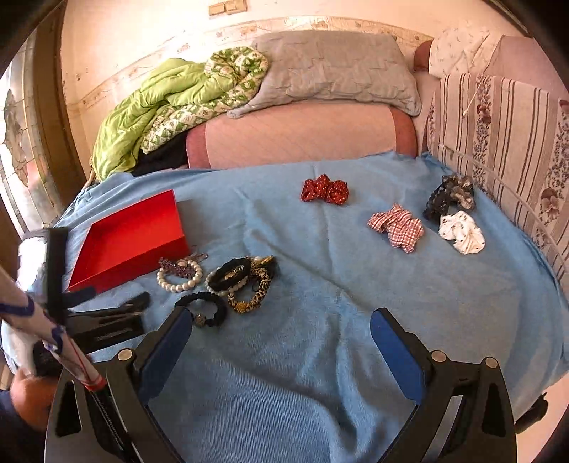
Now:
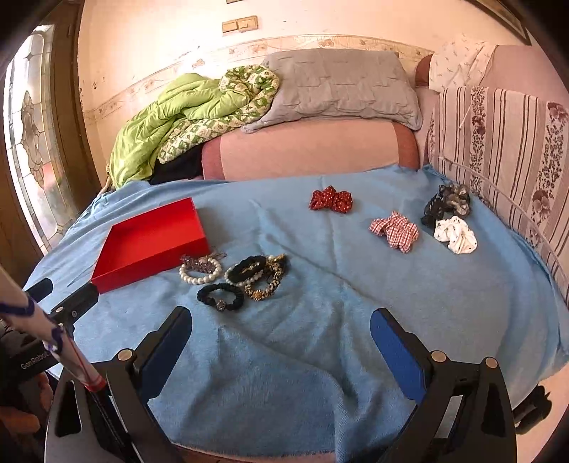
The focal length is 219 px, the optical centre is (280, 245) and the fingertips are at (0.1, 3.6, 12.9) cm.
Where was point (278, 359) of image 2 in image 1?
[266, 388]
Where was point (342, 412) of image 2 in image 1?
[339, 451]
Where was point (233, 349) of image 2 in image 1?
[214, 375]
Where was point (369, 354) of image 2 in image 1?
[369, 381]
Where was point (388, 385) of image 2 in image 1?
[390, 418]
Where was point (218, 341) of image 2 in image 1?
[197, 365]
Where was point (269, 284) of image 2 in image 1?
[255, 295]
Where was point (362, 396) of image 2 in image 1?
[362, 431]
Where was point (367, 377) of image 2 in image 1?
[367, 410]
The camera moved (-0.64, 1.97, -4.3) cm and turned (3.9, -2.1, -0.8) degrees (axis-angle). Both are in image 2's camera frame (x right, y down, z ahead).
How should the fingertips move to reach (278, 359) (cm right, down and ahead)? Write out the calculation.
Same point in image 1: (266, 388)
Lens distortion: too large to triangulate
Estimated depth ≈ 19.0 cm
Right of the camera ≈ -0.2 cm
Down from the camera ≈ 11.0 cm
From the fingertips = (right, down, depth) - fingertips = (-0.2, 11.0, 19.0) - (0.1, 3.6, 12.9) = (-0.3, 7.4, 6.1) cm
Between the fingers? no
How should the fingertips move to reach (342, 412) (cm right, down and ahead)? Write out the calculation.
Same point in image 1: (339, 451)
Lens distortion: too large to triangulate
Estimated depth ≈ 13.1 cm
Right of the camera ≈ 4.9 cm
Down from the camera ≈ 13.4 cm
From the fingertips = (right, down, depth) - fingertips = (4.9, 13.4, 13.1) - (0.1, 3.6, 12.9) = (4.8, 9.8, 0.2) cm
Between the fingers? no
